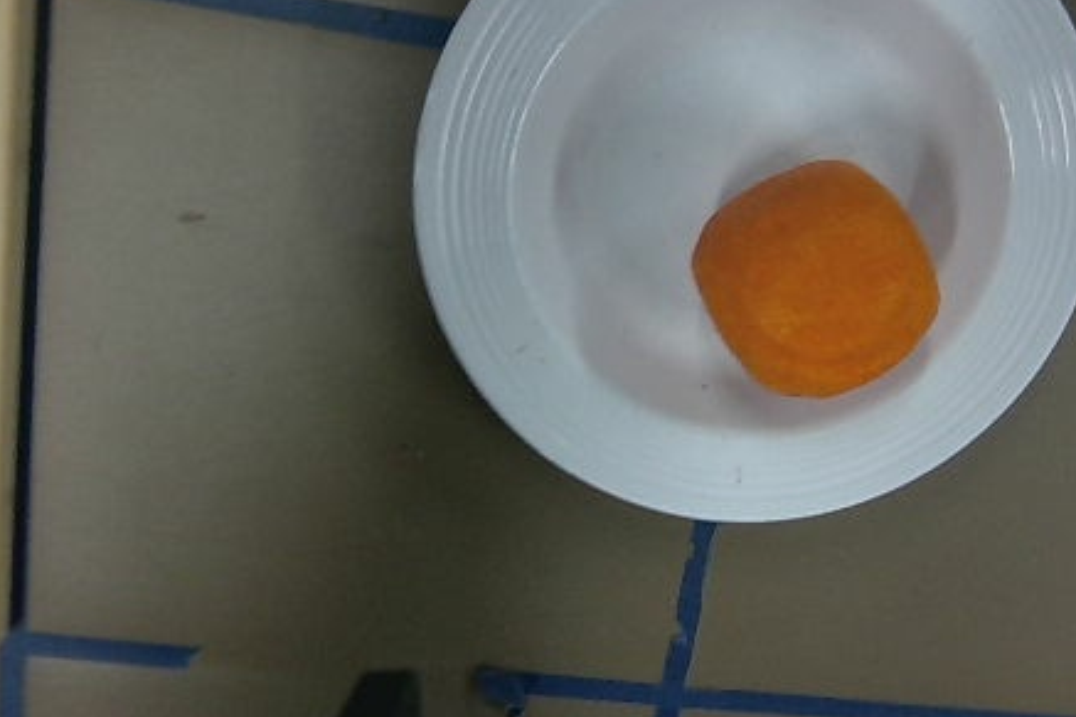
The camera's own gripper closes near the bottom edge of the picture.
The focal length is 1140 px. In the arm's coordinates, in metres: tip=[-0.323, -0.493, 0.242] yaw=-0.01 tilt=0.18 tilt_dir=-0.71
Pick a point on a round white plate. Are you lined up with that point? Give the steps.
Round white plate: pixel (747, 8)
Spot straight below the gripper: (614, 305)
Offset right in the picture ~ 0.044 m
Offset up in the picture ~ 0.097 m
Picture right, in the arm's axes = (cos(yaw), sin(yaw)) = (cos(-0.01), sin(-0.01)) = (1.000, -0.010)
Picture up, in the arm's axes = (-sin(yaw), cos(yaw)) = (0.010, 1.000)
Move = offset right * picture right + offset up * picture up = 0.044 * (1.000, -0.010) + 0.097 * (0.010, 1.000) = (0.045, 0.097) m
Goal = tip + move = (-0.323, -0.493) + (0.045, 0.097) = (-0.278, -0.396) m
Length of the move = sqrt(0.045**2 + 0.097**2) = 0.107 m
Lined up (within 0.02 m)? 0.107 >= 0.02, so no
